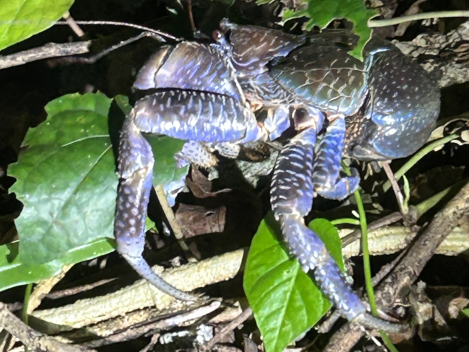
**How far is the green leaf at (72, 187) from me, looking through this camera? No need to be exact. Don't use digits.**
Fifty-nine centimetres

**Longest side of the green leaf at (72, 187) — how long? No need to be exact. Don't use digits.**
Twenty centimetres

